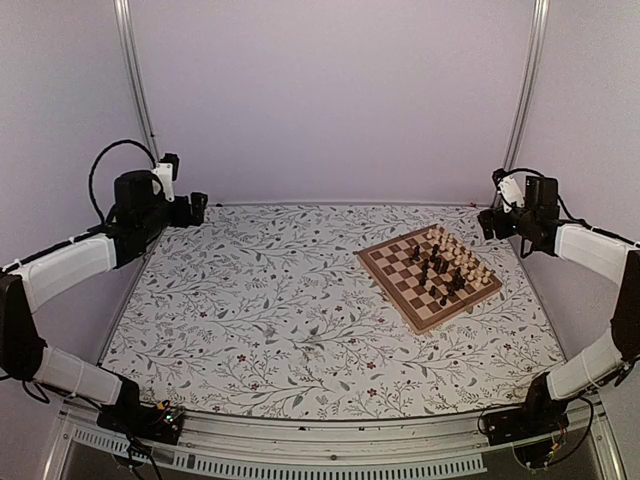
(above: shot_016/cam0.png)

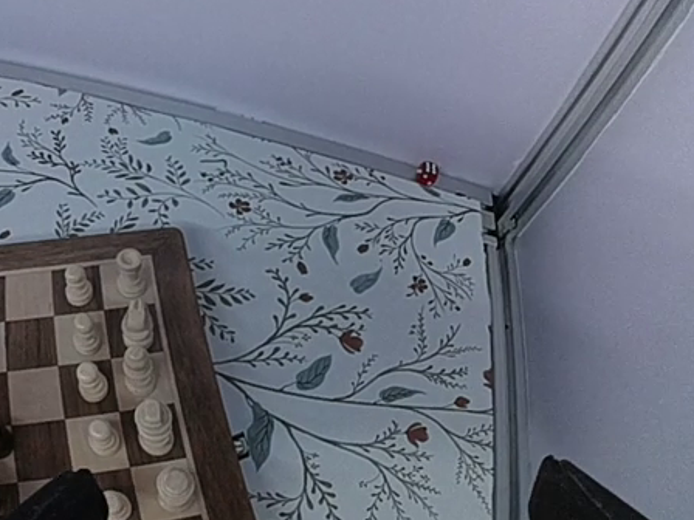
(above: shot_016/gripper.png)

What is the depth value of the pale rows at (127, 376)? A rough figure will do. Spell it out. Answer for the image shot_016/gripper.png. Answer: two hundred fifty-three millimetres
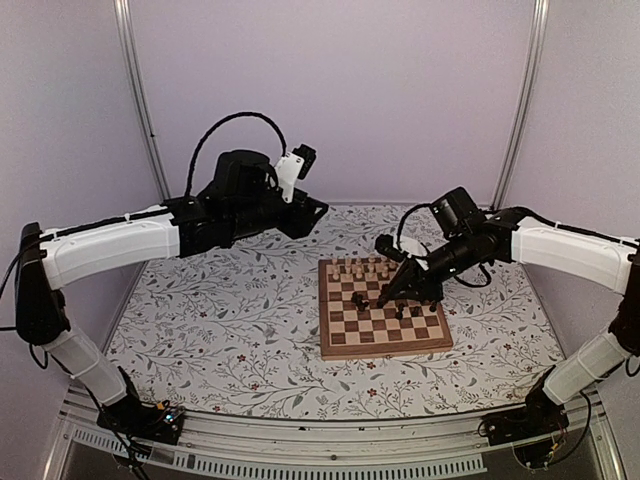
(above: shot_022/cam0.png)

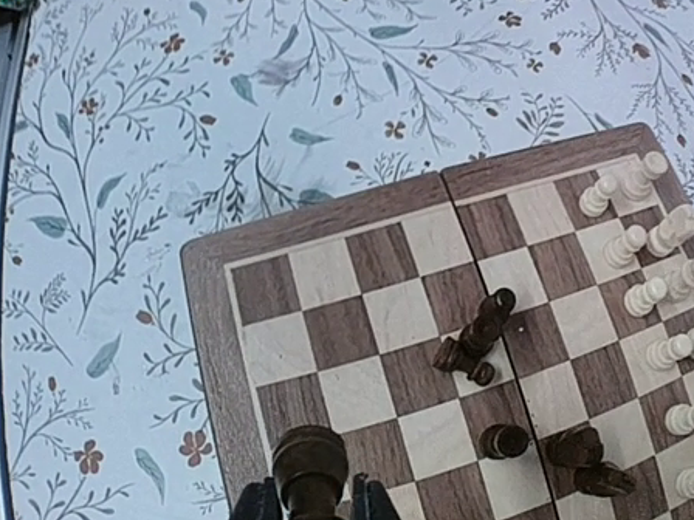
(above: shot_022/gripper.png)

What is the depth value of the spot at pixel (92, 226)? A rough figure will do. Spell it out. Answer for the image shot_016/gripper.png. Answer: three hundred thirty millimetres
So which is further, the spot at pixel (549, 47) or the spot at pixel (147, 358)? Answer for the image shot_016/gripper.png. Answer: the spot at pixel (549, 47)
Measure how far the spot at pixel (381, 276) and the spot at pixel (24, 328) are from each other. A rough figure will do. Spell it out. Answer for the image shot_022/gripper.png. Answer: two hundred sixteen millimetres
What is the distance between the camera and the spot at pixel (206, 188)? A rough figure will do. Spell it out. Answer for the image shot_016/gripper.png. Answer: three hundred seventy-nine millimetres
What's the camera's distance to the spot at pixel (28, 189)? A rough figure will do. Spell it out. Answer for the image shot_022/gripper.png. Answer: three hundred twelve millimetres
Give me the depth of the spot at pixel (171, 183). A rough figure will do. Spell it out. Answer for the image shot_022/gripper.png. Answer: three hundred eight millimetres
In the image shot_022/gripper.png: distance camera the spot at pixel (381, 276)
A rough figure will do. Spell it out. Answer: two hundred fifty-six millimetres
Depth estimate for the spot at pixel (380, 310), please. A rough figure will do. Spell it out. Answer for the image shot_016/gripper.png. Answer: three hundred sixty-four millimetres
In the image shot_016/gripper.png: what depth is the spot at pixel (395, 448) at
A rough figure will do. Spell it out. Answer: three hundred ten millimetres
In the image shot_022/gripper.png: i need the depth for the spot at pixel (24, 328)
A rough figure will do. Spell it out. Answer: two hundred seventy-eight millimetres
